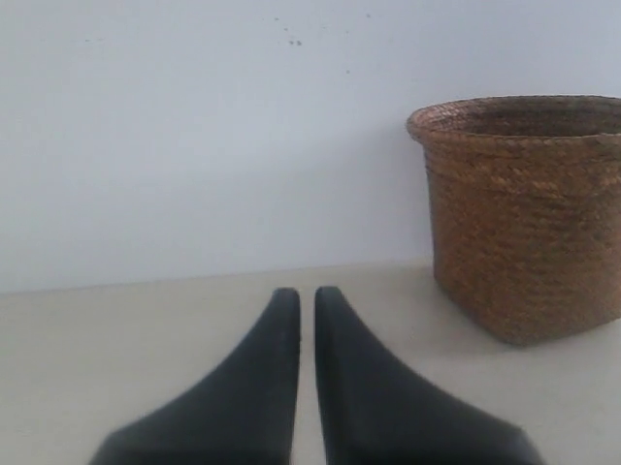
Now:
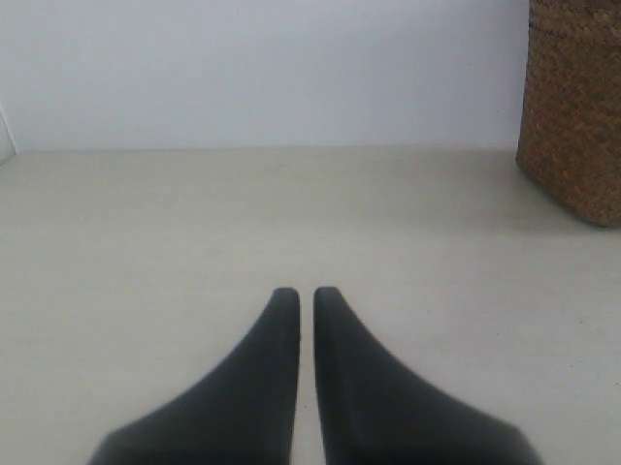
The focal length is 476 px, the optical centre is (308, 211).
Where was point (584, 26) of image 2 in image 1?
[468, 174]
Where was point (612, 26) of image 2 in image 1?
[491, 175]
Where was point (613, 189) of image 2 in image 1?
[519, 310]
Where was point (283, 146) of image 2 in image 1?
[214, 278]
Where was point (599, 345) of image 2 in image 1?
out of view
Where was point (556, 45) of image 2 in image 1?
[449, 187]
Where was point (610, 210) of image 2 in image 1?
[520, 330]
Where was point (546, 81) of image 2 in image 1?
[446, 216]
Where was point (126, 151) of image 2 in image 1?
[47, 297]
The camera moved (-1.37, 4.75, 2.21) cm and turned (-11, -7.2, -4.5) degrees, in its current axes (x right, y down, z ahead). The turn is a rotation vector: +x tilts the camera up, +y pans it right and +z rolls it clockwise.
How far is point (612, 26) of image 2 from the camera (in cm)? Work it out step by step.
Match in image 1: (491, 175)
Lens distortion: small
Without the rotation = (491, 175) rotated by (11, 7.2, 4.5) degrees = (577, 94)
Shift in y = 94 − 26 = 68 px
Pixels from centre = 94 − 211 = -117 px
Depth = (focal length × move down − pixels from centre × move ahead) ÷ shift = (476 × 4.75 − (-117) × 2.21) ÷ 68 = (2261 − (-258.57)) ÷ 68 = 2519.57 ÷ 68 = 37.1 cm
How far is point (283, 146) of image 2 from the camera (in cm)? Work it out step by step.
Match in image 1: (214, 278)
Lens distortion: small
Without the rotation = (214, 278) rotated by (11, 7.2, 4.5) degrees = (274, 181)
Shift in y = 181 − 146 = 35 px
Pixels from centre = 181 − 211 = -30 px
Depth = (focal length × move down − pixels from centre × move ahead) ÷ shift = (476 × 4.75 − (-30) × 2.21) ÷ 35 = (2261 − (-66.3)) ÷ 35 = 2327.3 ÷ 35 = 66.5 cm
